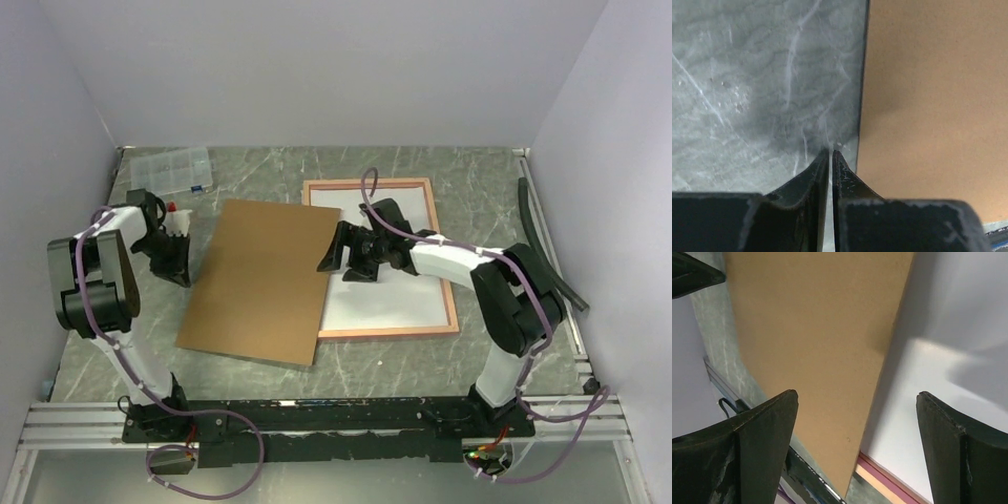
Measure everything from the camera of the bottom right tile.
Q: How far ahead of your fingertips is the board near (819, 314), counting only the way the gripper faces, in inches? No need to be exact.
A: 3 in.
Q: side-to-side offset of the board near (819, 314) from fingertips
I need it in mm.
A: Left: 34 mm.
